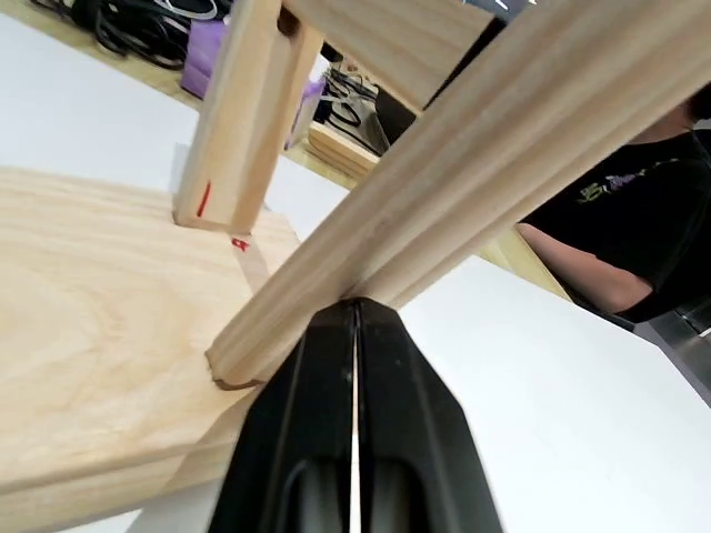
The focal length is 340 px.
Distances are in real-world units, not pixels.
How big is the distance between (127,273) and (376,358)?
4.11 inches

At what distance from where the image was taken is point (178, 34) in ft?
1.184

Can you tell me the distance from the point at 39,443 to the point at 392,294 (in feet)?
0.313

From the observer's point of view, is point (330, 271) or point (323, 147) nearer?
point (330, 271)

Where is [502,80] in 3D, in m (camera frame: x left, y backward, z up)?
(-0.029, -0.067, 0.041)

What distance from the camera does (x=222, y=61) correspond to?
135 millimetres

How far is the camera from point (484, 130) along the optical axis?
0.231 feet

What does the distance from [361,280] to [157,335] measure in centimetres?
7.2

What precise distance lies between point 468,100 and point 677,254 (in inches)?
36.23

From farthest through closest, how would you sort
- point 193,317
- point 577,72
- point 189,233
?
point 189,233
point 193,317
point 577,72

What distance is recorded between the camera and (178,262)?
0.461 feet

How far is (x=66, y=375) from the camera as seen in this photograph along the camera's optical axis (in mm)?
90

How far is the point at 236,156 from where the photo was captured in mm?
152

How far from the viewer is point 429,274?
3.80 inches

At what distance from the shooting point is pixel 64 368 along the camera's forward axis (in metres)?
0.091

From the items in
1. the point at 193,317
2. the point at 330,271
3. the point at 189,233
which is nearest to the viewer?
the point at 330,271

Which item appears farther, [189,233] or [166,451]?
[189,233]

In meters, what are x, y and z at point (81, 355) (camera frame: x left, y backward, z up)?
(0.077, -0.095, -0.020)

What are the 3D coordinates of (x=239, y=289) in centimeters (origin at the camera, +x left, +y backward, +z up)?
(5.1, -14.8, -0.1)

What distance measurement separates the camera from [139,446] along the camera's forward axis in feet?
0.294

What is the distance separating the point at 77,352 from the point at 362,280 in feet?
0.274

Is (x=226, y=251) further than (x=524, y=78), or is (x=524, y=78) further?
(x=226, y=251)
